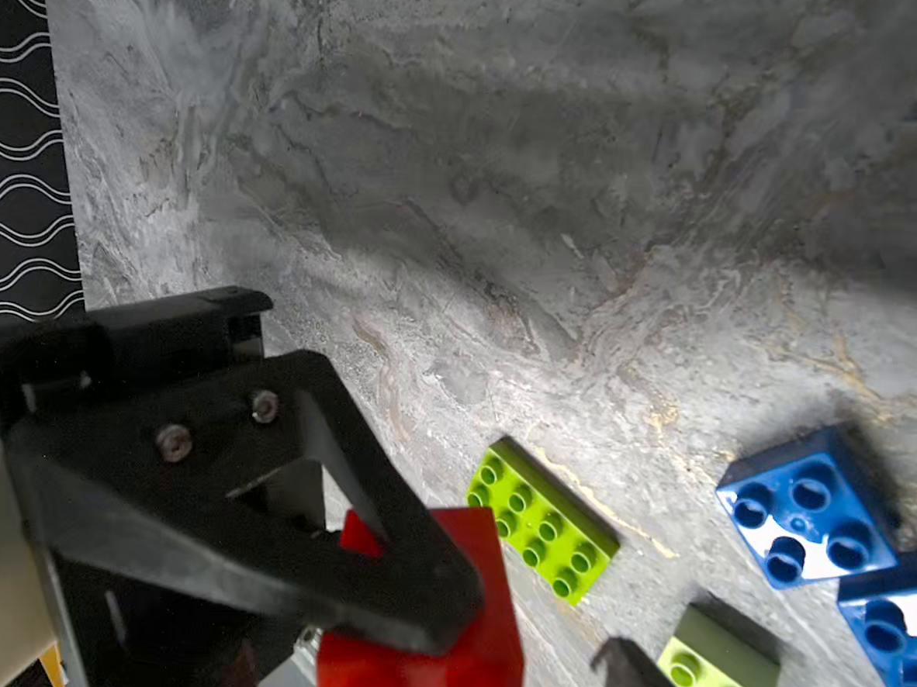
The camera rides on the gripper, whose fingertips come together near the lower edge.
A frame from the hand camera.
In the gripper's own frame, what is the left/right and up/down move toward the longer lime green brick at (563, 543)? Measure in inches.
right by 2.0, down by 2.4
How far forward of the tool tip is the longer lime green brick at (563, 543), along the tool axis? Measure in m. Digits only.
0.098
